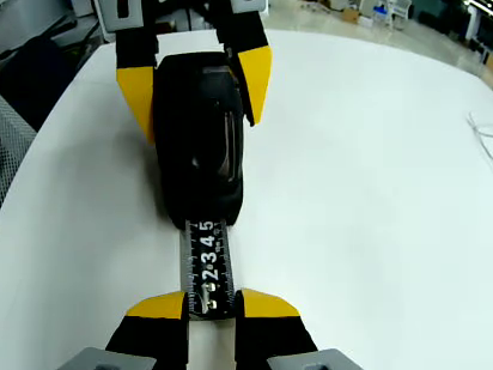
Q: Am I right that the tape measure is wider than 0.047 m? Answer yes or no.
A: no
